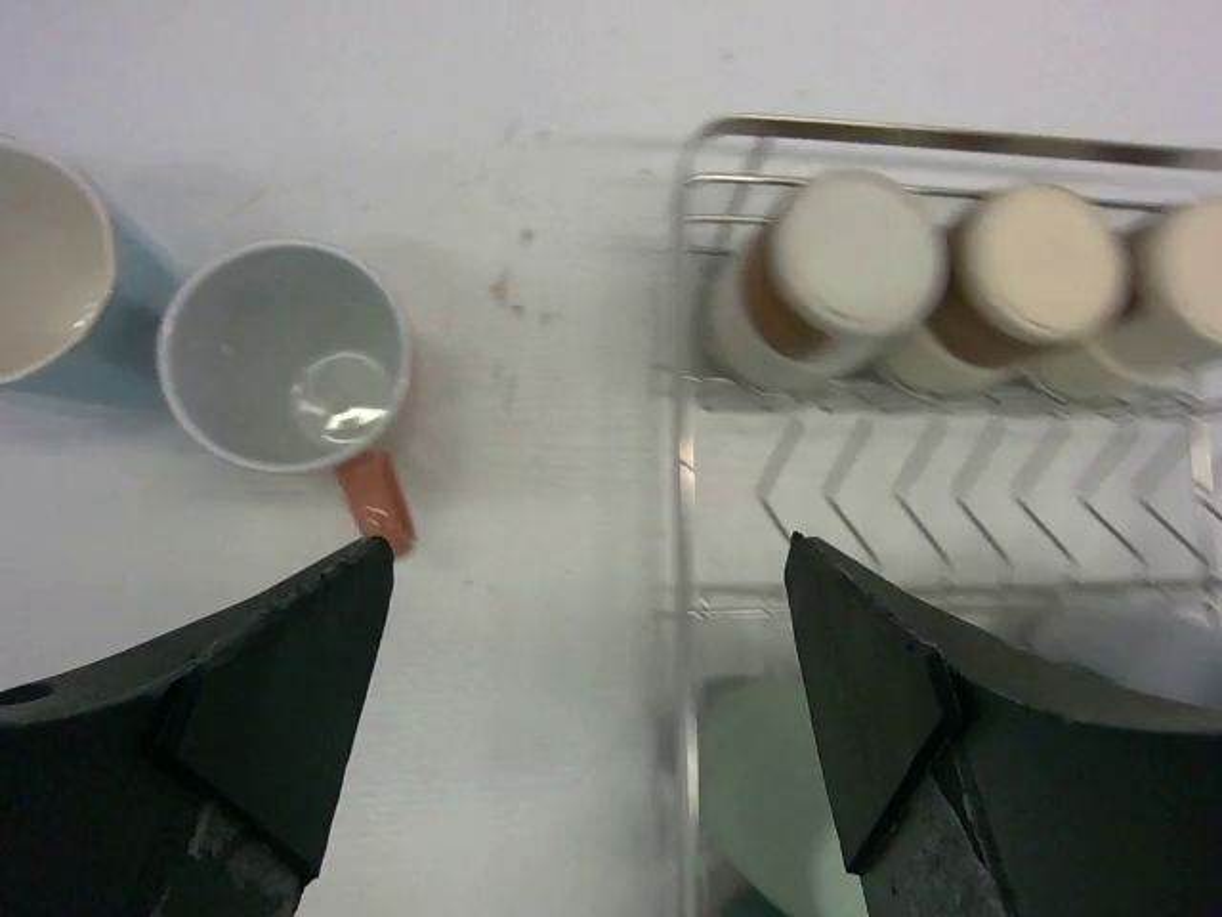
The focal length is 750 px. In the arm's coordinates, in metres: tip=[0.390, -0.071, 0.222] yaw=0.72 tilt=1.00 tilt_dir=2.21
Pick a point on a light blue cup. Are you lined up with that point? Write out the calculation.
Light blue cup: pixel (86, 287)
Spot straight below the gripper: (540, 584)
Offset right in the image ≈ -0.149 m
Offset up in the image ≈ 0.091 m
Image right, in the arm's axes = (cos(yaw), sin(yaw)) = (cos(0.72), sin(0.72)) = (0.752, 0.659)
Image up, in the arm's axes = (-sin(yaw), cos(yaw)) = (-0.659, 0.752)
Move = offset right × image right + offset up × image up = -0.149 × (0.752, 0.659) + 0.091 × (-0.659, 0.752) = (-0.172, -0.030) m
Target = tip + move = (0.390, -0.071) + (-0.172, -0.030) = (0.218, -0.101) m
Length of the move = √((-0.172)² + (-0.030)²) = 0.175 m
Lined up (within 0.02 m)? 0.175 ≥ 0.02, so no
